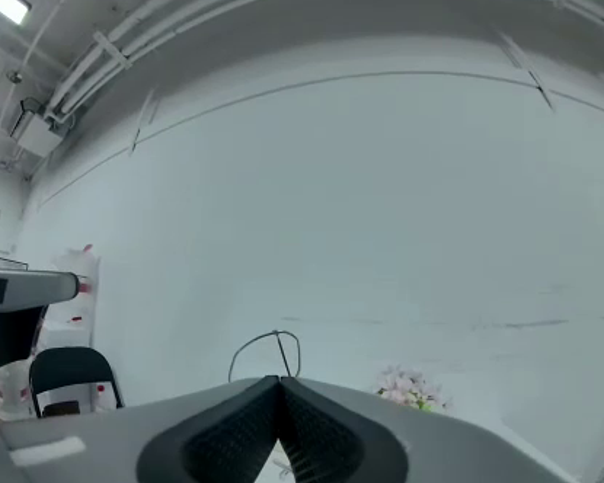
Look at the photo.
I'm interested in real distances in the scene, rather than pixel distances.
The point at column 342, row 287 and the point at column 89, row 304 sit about 143.9 cm from each other.
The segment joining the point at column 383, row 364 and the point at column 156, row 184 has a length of 131.3 cm.
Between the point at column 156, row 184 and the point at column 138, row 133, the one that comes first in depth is the point at column 156, row 184.
